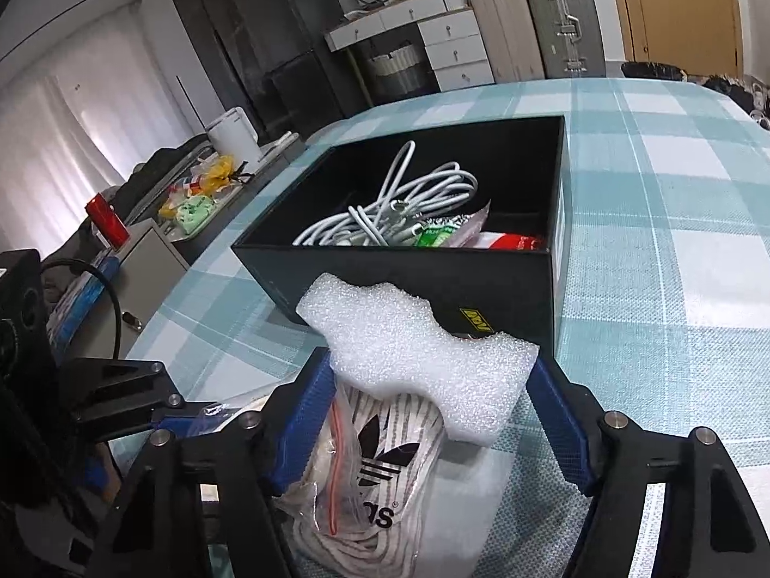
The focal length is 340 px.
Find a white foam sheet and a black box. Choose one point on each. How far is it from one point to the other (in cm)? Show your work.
White foam sheet: at (387, 341), depth ≈ 11.7 cm
Black box: at (481, 292), depth ≈ 12.0 cm
Gap across the image ≈ 3.8 cm
Depth gap = 12.0 - 11.7 = 0.3 cm
Distance = √(gap across the image² + depth gap²) = √(3.8² + 0.3²) = 3.8 cm
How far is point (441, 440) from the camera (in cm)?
12.1
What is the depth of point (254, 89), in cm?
216.8
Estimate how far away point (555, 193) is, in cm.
11.6
